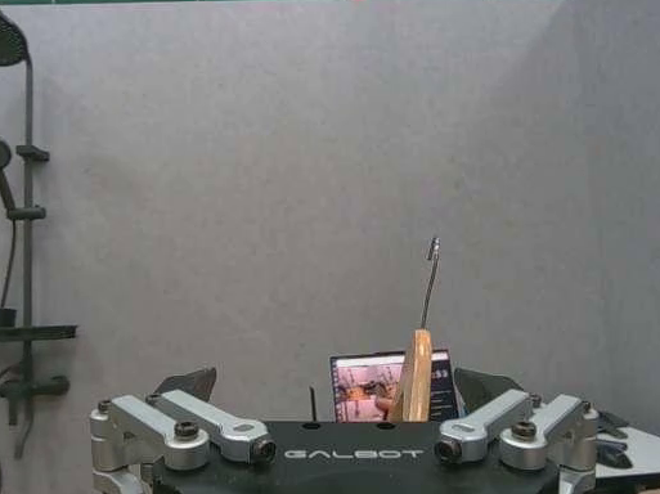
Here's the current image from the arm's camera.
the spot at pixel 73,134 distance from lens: 62.6 in.
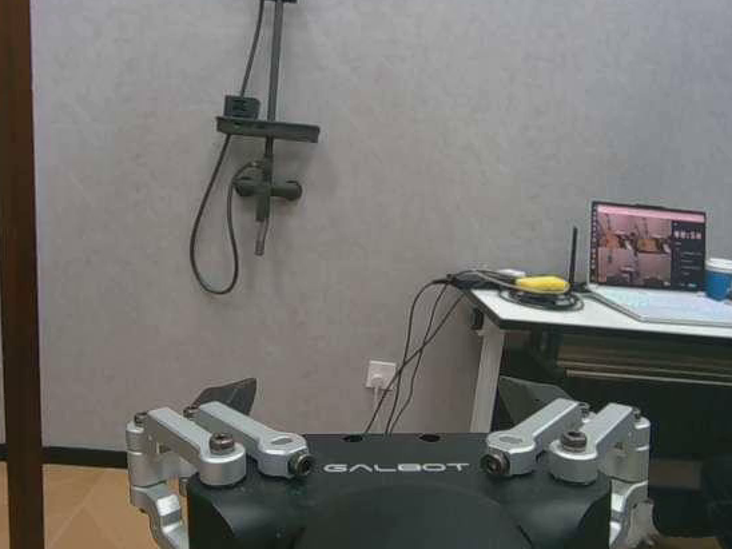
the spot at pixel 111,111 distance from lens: 58.4 in.
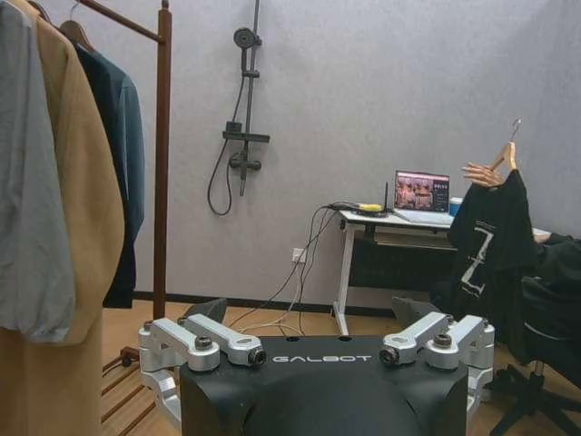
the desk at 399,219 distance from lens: 75.5 in.
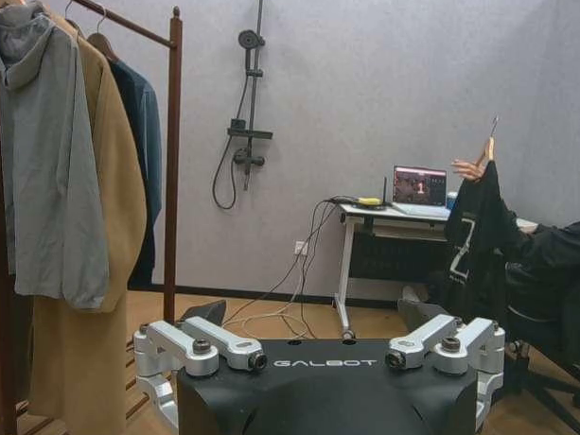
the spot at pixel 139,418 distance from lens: 53.1 in.
